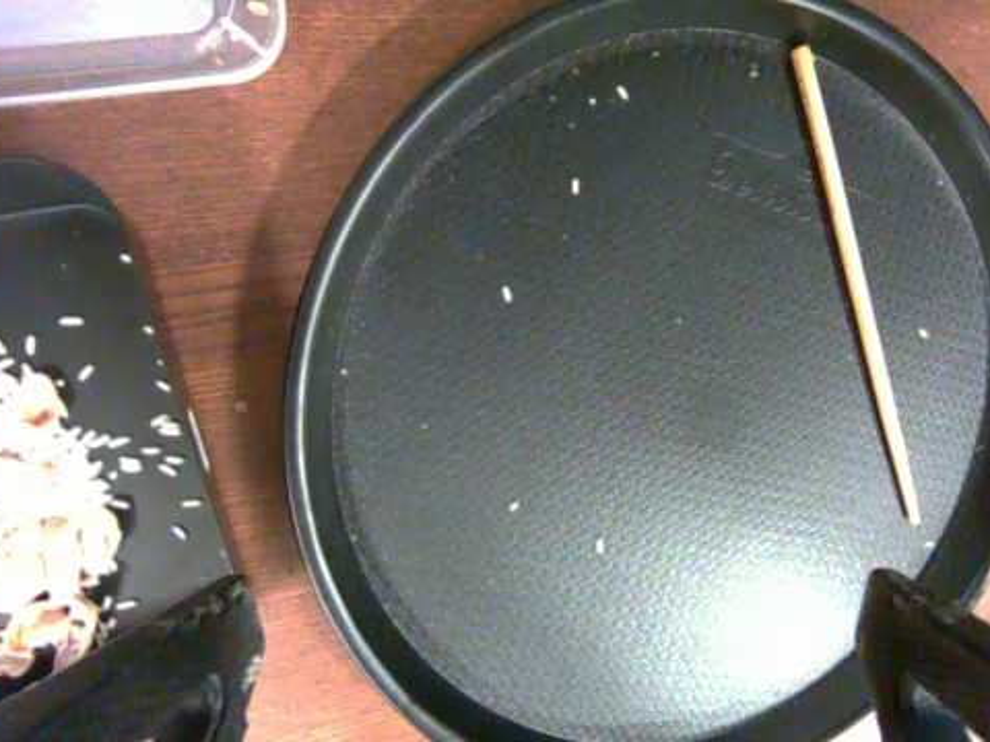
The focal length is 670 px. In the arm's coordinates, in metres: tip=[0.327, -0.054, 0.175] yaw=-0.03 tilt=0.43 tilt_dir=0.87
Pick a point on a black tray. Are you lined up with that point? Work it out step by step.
Black tray: at (19, 258)
Where the gripper would land: (439, 401)
Offset right in the picture ≈ -0.140 m
Offset up in the picture ≈ 0.055 m
Picture right, in the arm's axes = (cos(yaw), sin(yaw)) = (cos(-0.03), sin(-0.03)) = (1.000, -0.030)
Picture up, in the arm's axes = (-sin(yaw), cos(yaw)) = (0.030, 1.000)
Move = offset right × picture right + offset up × picture up = -0.140 × (1.000, -0.030) + 0.055 × (0.030, 1.000) = (-0.138, 0.059) m
Target = tip + move = (0.327, -0.054) + (-0.138, 0.059) = (0.189, 0.005) m
Length of the move = √((-0.138)² + 0.059²) = 0.150 m
Lined up (within 0.02 m)? 0.150 ≥ 0.02, so no
